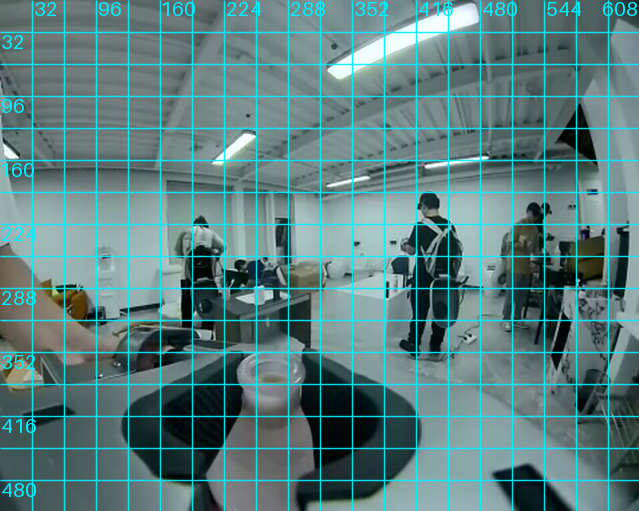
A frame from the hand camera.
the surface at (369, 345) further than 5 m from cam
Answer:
no
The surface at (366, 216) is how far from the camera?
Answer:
approx. 5.98 m
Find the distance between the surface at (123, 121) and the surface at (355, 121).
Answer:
approx. 3.08 m
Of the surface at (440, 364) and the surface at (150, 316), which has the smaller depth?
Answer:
the surface at (440, 364)
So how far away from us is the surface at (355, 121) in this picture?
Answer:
approx. 2.44 m
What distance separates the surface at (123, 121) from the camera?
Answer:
approx. 1.52 m
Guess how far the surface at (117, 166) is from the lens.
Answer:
approx. 2.26 m
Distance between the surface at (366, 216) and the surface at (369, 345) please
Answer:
approx. 4.33 m
